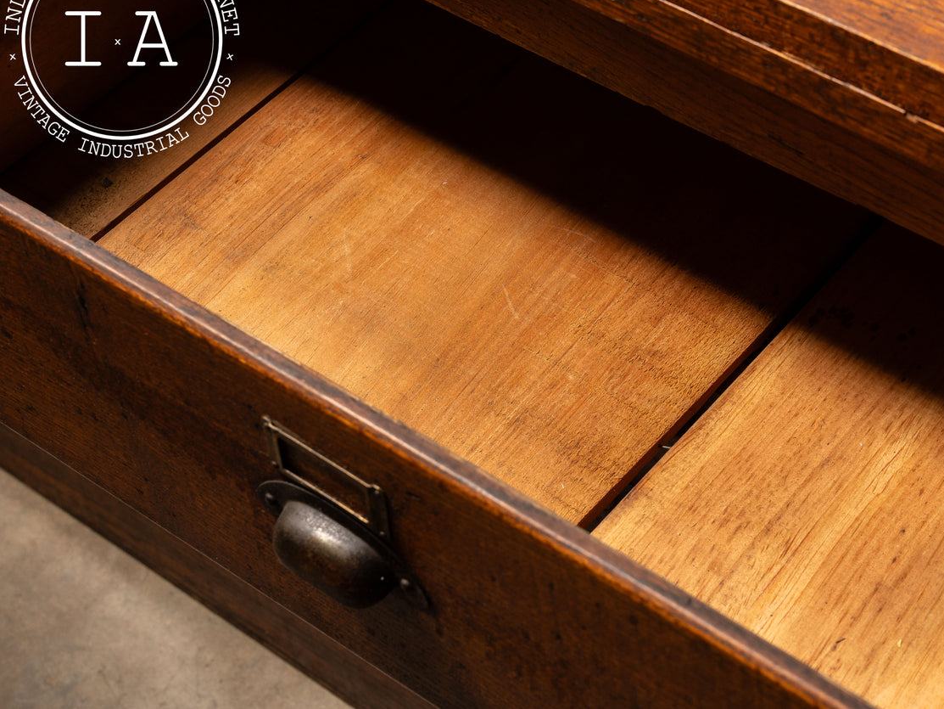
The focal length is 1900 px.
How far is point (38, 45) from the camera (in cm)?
85.0
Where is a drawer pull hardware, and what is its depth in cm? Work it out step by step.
Location: (332, 527)
Edge pixels: (265, 418), (421, 608)
Apparent size = √((421 - 265)² + (608 - 418)²) = 246 px
Physical size ≈ 9.0 cm
Distance from the camera = focal length · physical size / apparent size = 1900 · 9.0 / 246 = 69.5 cm
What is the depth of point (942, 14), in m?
0.64
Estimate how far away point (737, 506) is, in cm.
74.0
